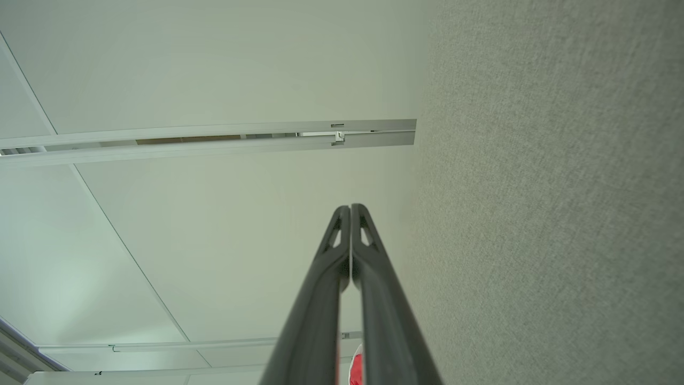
The depth of the spot at x=345, y=70 is 64.2 centimetres.
Measured from the camera, the spot at x=107, y=343 is 121.8 centimetres away.
From the look of it, the spot at x=539, y=187 is 16.3 centimetres from the camera.
The camera's distance to the spot at x=211, y=114 comes out to 68.7 centimetres.
From where the picture was taken, the spot at x=450, y=252 is about 28.4 centimetres away.
Of the spot at x=631, y=317 and the spot at x=192, y=52, the camera is closer to the spot at x=631, y=317.
